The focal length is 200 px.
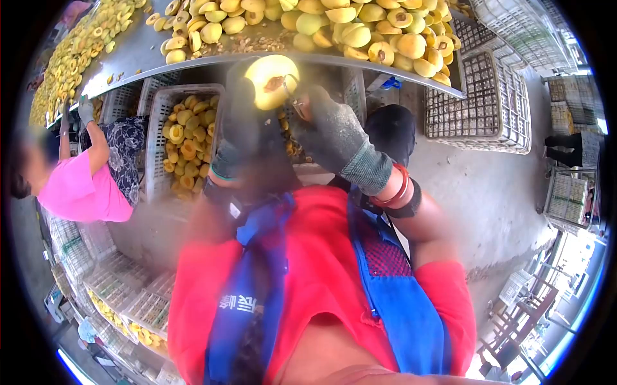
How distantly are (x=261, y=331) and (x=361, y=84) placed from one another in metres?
0.696

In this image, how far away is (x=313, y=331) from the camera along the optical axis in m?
0.153

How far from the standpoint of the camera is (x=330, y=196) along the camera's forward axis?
0.449 metres

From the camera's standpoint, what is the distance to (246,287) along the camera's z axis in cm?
19.7

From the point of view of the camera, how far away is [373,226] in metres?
0.343

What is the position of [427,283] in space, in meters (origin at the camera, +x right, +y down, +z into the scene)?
(0.162, 0.139, 0.216)

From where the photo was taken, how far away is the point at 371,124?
0.484 m

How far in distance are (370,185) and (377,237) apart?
0.120 metres

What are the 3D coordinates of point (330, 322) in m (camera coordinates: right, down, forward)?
(0.018, 0.132, 0.155)

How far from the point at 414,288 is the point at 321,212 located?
0.223 metres

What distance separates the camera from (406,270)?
9.23 inches

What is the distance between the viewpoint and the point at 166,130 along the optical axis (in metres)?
0.661

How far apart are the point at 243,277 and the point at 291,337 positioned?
0.310 ft

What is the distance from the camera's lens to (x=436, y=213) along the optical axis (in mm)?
949

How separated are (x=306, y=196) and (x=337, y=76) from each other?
67.9 centimetres

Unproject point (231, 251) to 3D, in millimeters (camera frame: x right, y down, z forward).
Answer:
(-116, 96, 259)

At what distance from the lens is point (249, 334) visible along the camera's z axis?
139 mm
